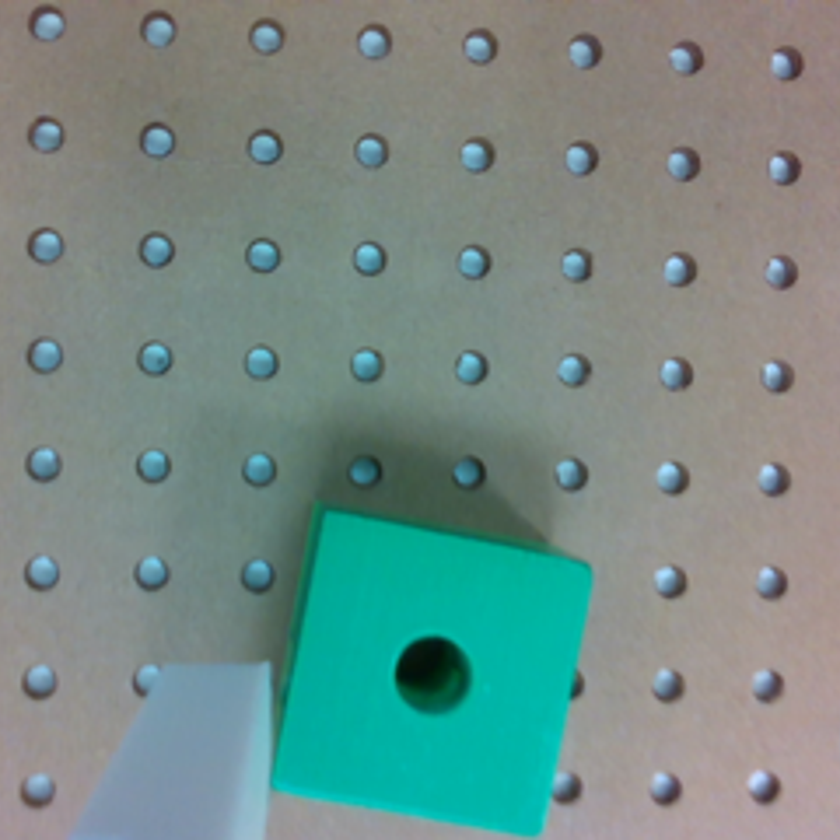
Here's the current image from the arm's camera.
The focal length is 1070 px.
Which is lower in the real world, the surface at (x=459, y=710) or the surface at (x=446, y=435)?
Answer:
the surface at (x=446, y=435)
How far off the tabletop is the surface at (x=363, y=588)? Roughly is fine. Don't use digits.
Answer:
three centimetres
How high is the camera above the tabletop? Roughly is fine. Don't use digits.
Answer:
twenty-five centimetres
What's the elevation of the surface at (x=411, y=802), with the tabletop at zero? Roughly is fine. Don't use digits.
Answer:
three centimetres
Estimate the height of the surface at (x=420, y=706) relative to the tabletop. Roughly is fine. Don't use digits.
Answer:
three centimetres
